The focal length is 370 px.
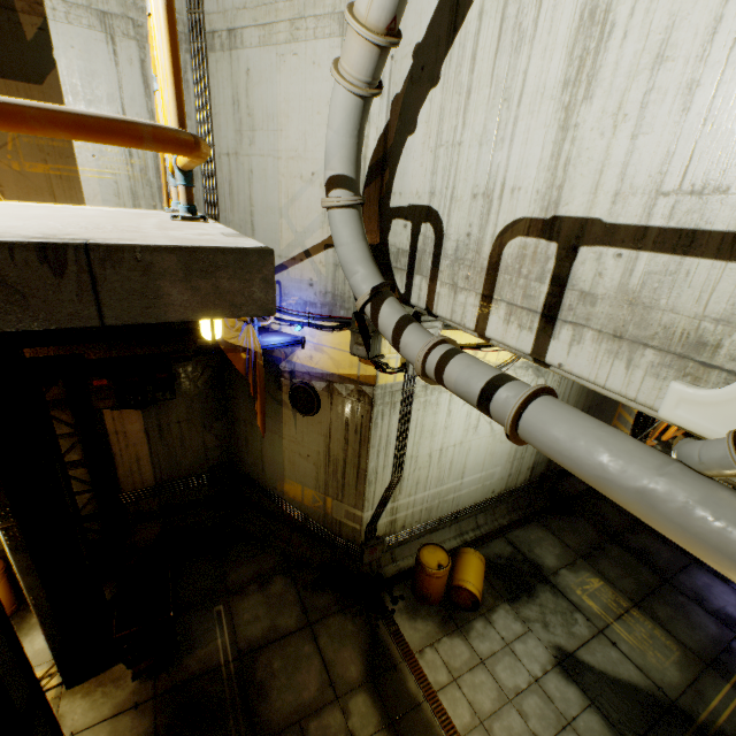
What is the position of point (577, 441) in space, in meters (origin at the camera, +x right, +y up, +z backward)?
(1.69, -0.59, -2.97)

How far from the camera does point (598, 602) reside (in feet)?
30.2

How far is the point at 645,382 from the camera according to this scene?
2977 mm

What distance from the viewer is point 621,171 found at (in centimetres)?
294

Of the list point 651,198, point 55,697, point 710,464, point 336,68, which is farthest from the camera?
point 55,697

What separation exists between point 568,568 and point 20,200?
14.7 meters

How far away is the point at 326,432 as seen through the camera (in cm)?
831

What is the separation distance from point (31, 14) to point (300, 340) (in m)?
6.52

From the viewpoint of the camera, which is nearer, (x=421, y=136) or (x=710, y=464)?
(x=710, y=464)

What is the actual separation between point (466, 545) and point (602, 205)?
980 centimetres

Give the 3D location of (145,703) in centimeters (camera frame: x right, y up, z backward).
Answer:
(-405, -611, -670)

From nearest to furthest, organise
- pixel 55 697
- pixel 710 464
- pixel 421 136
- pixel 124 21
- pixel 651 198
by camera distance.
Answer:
pixel 710 464 < pixel 651 198 < pixel 421 136 < pixel 124 21 < pixel 55 697

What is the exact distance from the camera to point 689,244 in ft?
8.61

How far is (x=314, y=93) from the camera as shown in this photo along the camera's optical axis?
236 inches

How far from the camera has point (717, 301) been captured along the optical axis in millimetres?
2529

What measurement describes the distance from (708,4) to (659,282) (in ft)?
5.76

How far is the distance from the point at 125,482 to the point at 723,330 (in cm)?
1123

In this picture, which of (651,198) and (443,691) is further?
(443,691)

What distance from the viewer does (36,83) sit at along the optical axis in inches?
235

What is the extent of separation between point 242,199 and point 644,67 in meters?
6.55

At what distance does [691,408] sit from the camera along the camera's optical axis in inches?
104

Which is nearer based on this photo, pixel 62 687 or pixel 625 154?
pixel 625 154

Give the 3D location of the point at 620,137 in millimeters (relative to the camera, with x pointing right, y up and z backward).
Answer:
(2003, 1830, -2920)
